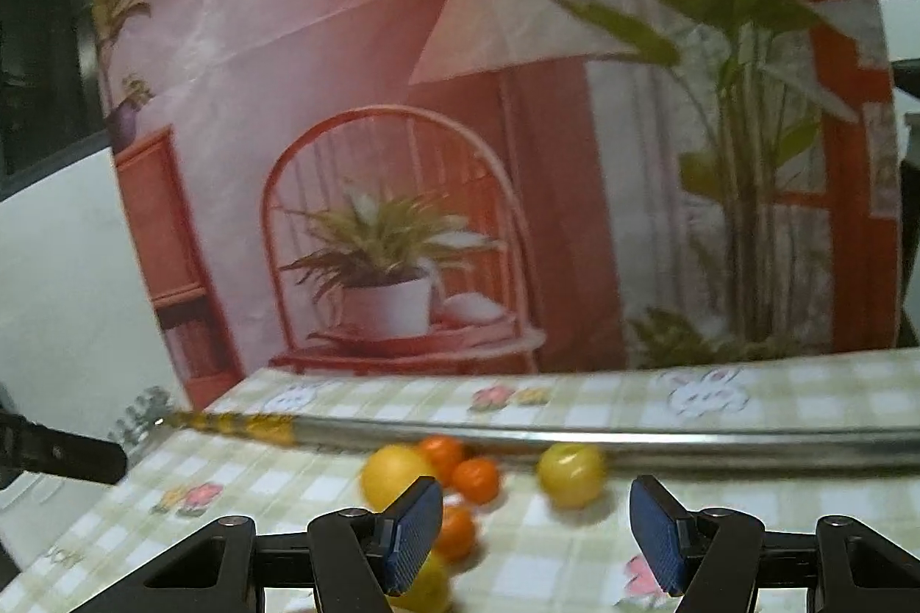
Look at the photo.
Is it wrong to say that the lemon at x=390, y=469 sits right of the apple from the camera's point of view?
(a) yes
(b) no
Answer: (a)
Which has fewer pixel columns between it and the image's right edge: the apple or the lemon?
(a) the lemon
(b) the apple
Answer: (b)
